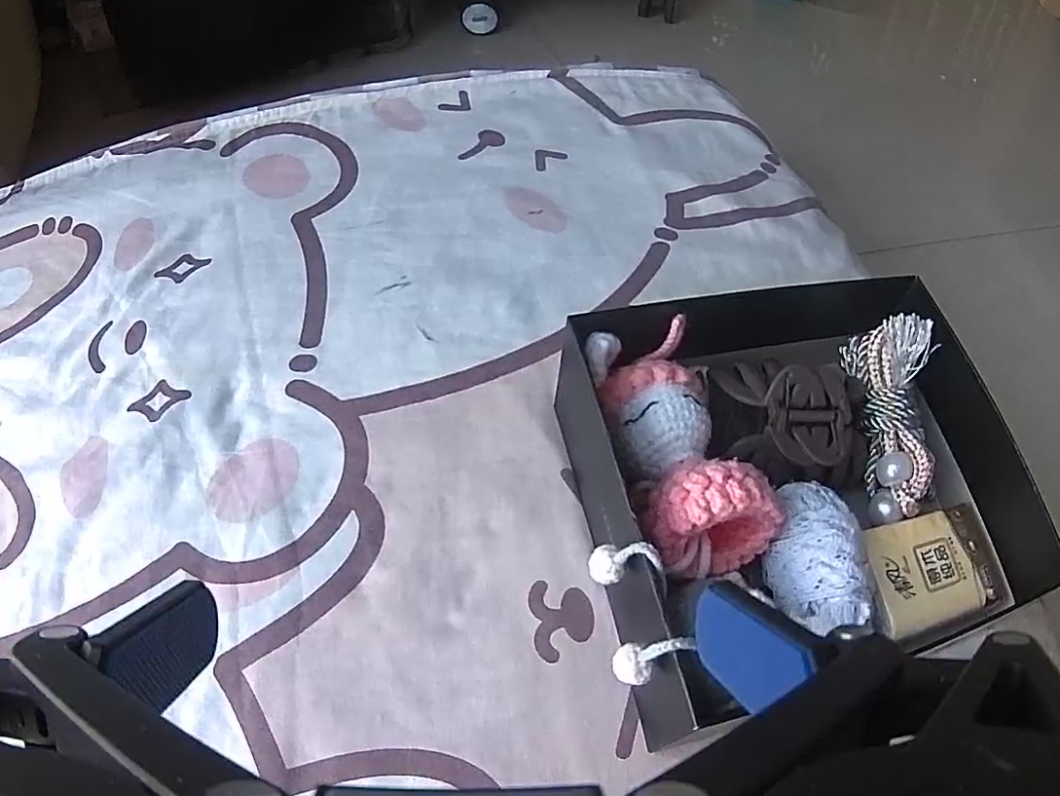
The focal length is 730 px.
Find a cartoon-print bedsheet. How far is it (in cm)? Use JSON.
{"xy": [255, 352], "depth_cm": 38.2}
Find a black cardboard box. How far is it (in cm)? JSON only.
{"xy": [801, 321], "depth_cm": 33.1}
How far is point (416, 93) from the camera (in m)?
0.496
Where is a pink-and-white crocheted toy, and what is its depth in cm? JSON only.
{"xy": [710, 514], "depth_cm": 25.5}
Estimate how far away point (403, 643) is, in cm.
29.7
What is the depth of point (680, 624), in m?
0.251
